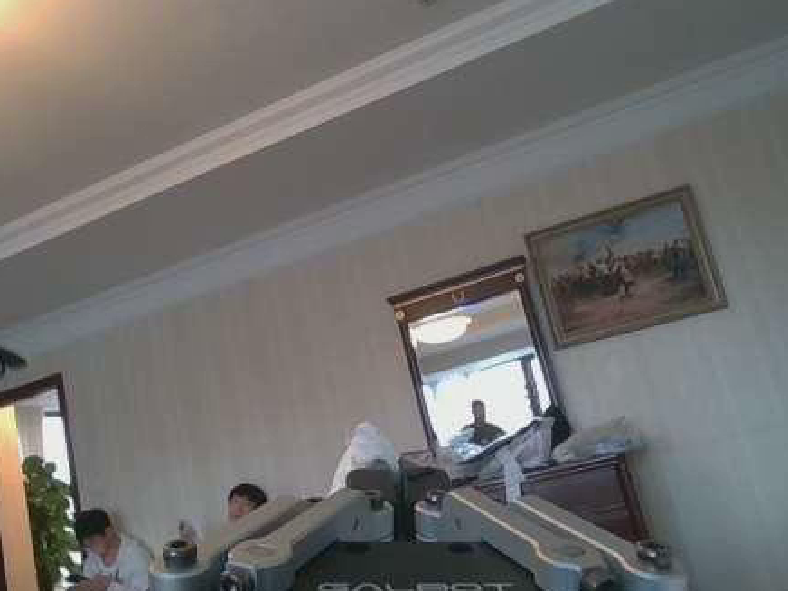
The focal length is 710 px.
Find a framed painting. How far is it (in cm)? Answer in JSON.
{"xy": [624, 268], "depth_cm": 345.1}
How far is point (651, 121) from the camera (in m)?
3.483
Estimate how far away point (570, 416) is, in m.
3.476
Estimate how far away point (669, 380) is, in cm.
332.7
